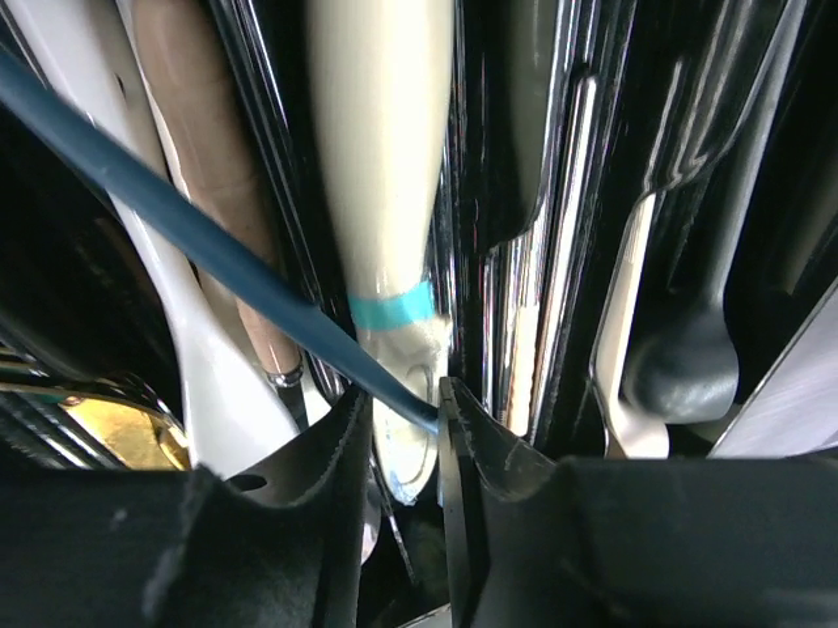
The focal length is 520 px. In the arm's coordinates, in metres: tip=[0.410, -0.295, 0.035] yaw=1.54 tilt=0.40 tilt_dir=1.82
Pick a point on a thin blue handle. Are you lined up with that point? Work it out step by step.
Thin blue handle: pixel (198, 236)
Where the gripper would land: (401, 364)
Offset right in the image ≈ -0.040 m
Offset up in the image ≈ 0.071 m
Image right, in the arm's axes = (cos(yaw), sin(yaw)) = (cos(1.54), sin(1.54)) = (0.031, 1.000)
Image up, in the arm's axes = (-sin(yaw), cos(yaw)) = (-1.000, 0.031)
Move = offset right × image right + offset up × image up = -0.040 × (0.031, 1.000) + 0.071 × (-1.000, 0.031) = (-0.072, -0.038) m
Target = tip + move = (0.410, -0.295) + (-0.072, -0.038) = (0.338, -0.333) m
Length of the move = √((-0.072)² + (-0.038)²) = 0.081 m
Lined up (within 0.02 m)? 0.081 ≥ 0.02, so no
